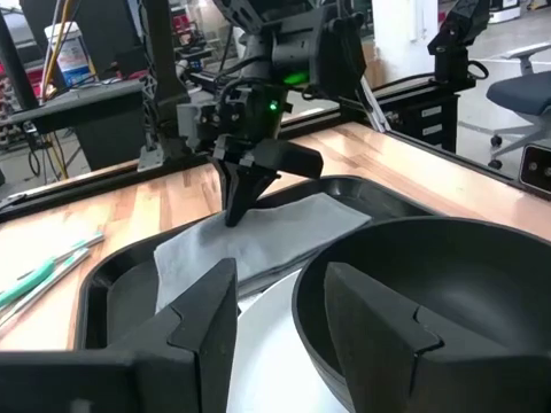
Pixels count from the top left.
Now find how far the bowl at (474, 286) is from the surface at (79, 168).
122.3 in
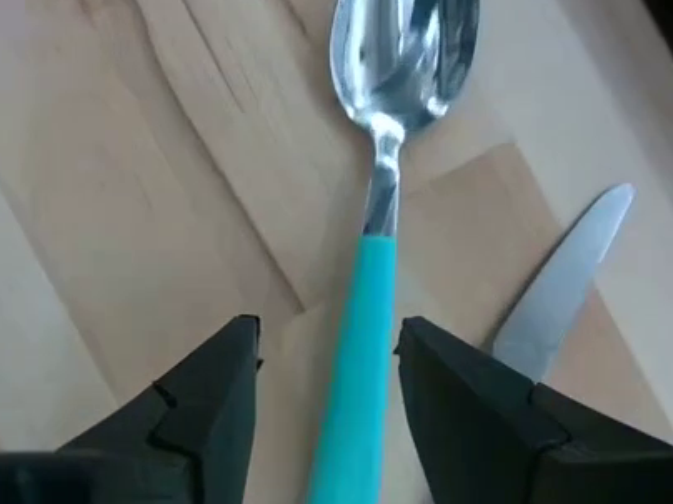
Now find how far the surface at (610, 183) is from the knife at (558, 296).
1.5 in
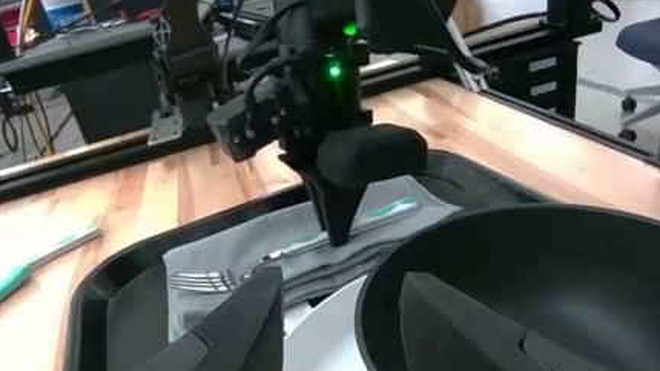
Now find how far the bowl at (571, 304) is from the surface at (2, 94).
45.1 in
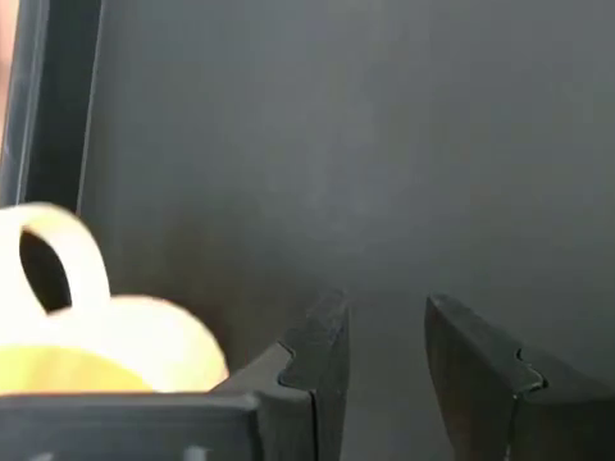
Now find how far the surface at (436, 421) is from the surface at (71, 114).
10.6 in
